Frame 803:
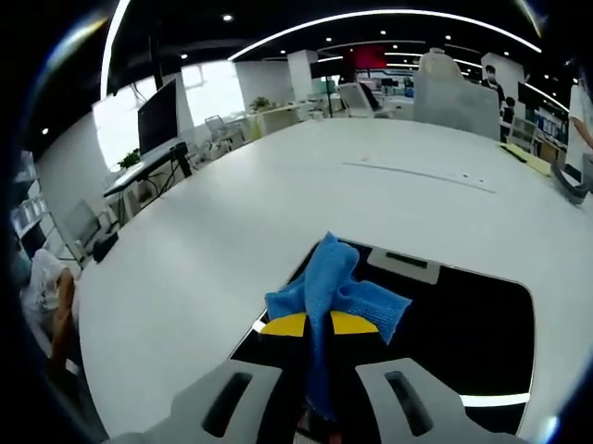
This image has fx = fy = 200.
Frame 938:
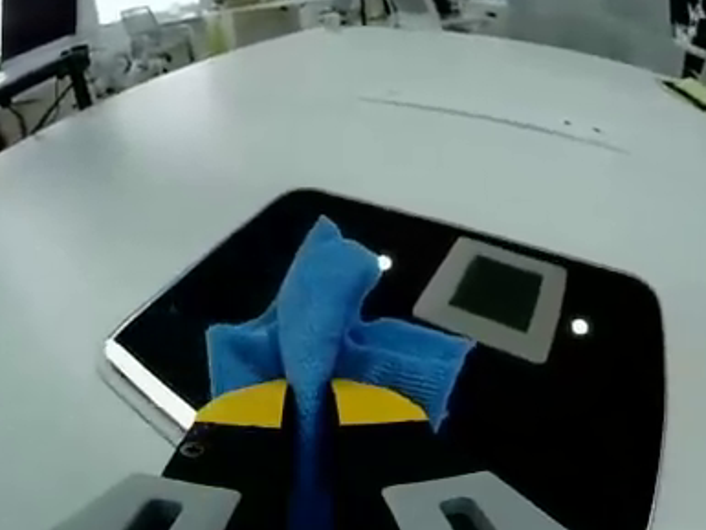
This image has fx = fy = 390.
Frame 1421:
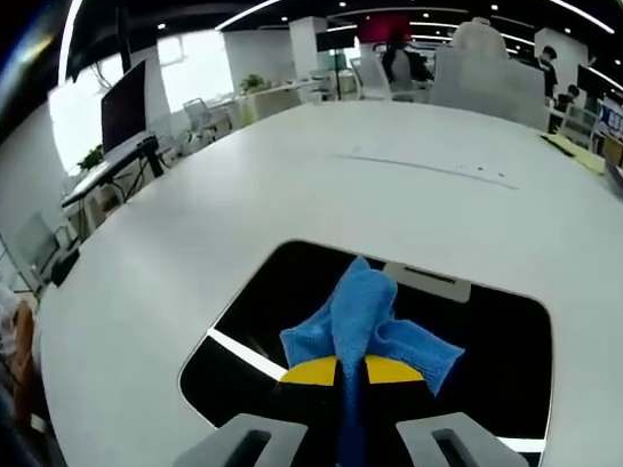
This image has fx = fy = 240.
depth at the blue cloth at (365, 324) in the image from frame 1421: 11 cm.
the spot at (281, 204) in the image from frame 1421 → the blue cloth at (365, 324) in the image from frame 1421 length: 20 cm.
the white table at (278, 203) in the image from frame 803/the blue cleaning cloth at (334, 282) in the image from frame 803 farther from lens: The white table.
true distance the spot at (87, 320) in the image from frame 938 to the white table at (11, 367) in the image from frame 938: 5 cm.
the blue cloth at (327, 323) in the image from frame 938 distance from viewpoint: 12 cm.
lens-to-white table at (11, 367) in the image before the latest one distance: 13 cm.
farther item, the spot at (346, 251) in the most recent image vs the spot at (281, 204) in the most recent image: The spot at (281, 204) in the most recent image.
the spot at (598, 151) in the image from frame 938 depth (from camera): 29 cm.
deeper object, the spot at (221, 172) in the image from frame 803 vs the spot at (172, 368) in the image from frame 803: The spot at (221, 172) in the image from frame 803.
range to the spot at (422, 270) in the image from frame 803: 14 cm.
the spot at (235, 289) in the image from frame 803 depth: 16 cm.
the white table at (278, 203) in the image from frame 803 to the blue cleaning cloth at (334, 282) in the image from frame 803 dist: 18 cm.
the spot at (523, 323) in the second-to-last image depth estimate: 15 cm.
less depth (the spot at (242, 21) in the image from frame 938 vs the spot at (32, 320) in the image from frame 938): The spot at (32, 320) in the image from frame 938.
